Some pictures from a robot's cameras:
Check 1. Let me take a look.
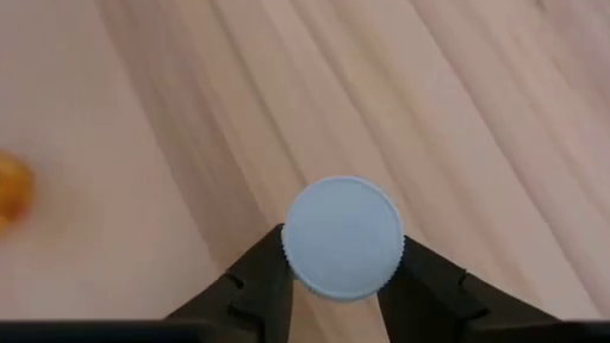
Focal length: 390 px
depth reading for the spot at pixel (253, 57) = 18.9 centimeters.
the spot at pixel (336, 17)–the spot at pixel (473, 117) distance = 8.5 centimeters.
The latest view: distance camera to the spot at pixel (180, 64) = 18.4 centimeters.
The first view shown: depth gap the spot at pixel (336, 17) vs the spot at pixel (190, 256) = 3.6 centimeters.
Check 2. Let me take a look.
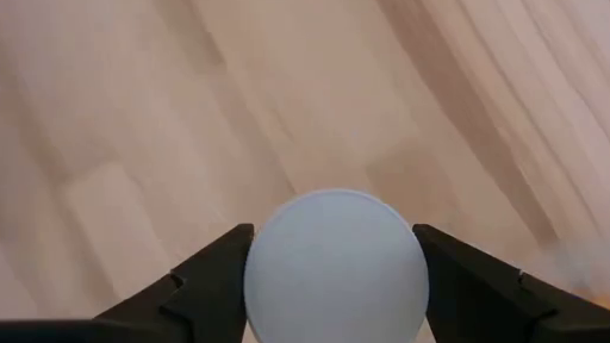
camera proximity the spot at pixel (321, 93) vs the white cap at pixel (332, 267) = The white cap at pixel (332, 267).
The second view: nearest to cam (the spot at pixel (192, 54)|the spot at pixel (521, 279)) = The spot at pixel (521, 279).
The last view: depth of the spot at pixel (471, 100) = 25.7 centimeters.
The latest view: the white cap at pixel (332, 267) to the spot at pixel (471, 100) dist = 21.3 centimeters.
